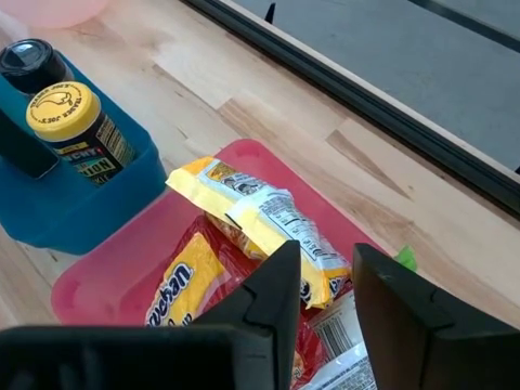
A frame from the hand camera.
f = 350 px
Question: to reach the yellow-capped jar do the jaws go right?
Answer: no

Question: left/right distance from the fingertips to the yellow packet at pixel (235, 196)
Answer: 4.5 cm left

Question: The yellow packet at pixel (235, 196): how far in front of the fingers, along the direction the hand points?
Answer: about 9.4 cm

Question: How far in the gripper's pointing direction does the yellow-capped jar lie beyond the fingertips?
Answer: about 15.5 cm

